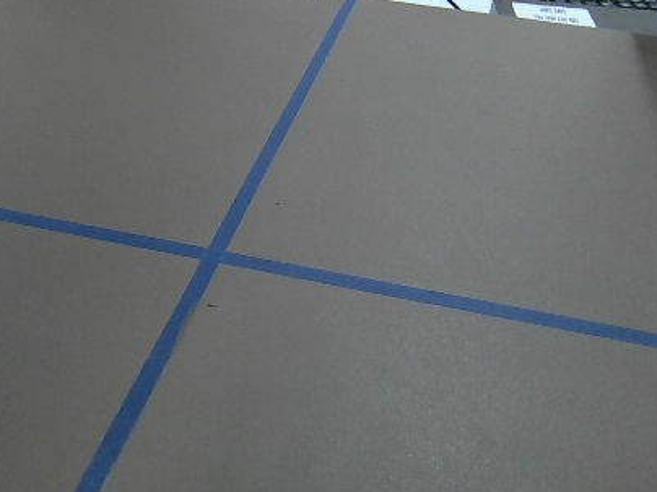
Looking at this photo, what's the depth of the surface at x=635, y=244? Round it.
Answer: About 45 centimetres
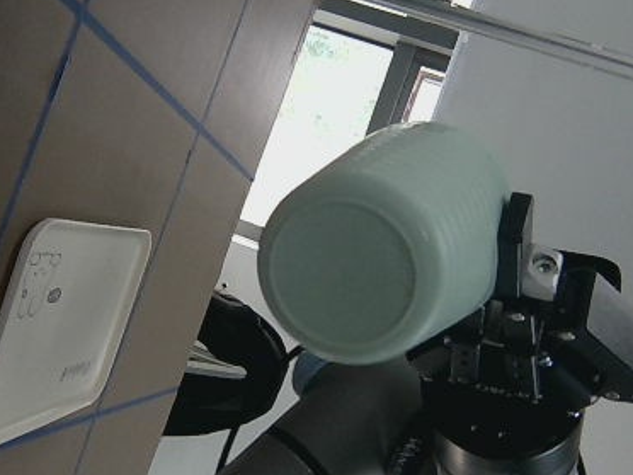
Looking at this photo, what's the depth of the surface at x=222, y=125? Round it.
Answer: About 110 centimetres
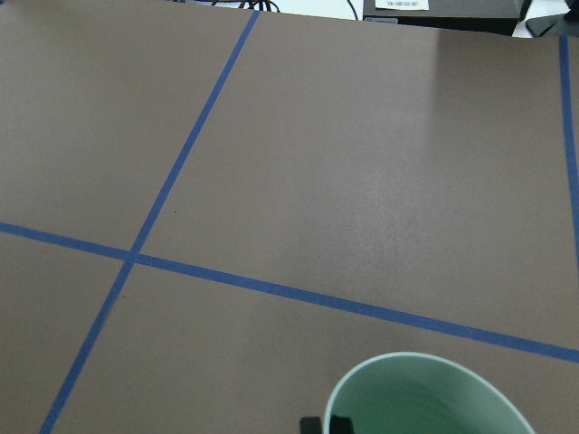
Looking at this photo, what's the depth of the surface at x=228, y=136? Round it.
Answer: About 48 centimetres
